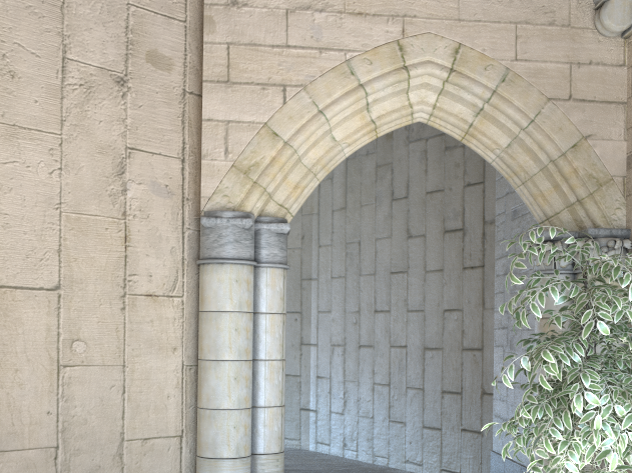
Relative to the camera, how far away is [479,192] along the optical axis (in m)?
7.18

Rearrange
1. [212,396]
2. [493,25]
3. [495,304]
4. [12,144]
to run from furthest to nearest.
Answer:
[495,304] > [493,25] > [212,396] > [12,144]

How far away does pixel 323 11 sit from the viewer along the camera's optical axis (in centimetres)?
446

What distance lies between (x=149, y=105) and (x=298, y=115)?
0.71 meters

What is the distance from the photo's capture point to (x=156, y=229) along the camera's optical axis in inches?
169

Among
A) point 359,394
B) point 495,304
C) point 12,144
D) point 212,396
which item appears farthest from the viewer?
point 359,394

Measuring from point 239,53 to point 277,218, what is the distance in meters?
0.81

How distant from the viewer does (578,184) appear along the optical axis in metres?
4.45

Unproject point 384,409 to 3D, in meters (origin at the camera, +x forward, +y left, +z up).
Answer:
(8.02, -0.62, -1.59)

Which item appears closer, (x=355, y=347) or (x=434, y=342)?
(x=434, y=342)

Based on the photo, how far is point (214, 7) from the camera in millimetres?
4432

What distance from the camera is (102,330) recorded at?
159 inches

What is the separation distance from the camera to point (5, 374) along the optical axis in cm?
370

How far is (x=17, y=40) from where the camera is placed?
3878 millimetres

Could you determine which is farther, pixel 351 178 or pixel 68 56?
pixel 351 178

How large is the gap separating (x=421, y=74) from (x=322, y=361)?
4.97 m

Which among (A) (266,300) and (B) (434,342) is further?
(B) (434,342)

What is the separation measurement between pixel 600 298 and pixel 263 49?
2.17m

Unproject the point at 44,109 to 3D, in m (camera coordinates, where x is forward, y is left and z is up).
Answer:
(3.94, 1.16, 0.54)

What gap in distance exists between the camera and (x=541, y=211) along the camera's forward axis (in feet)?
15.2

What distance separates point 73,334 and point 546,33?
8.92ft

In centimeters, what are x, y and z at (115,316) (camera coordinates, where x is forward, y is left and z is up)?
(409, 91, -37)

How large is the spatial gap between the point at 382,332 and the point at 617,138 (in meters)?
4.01
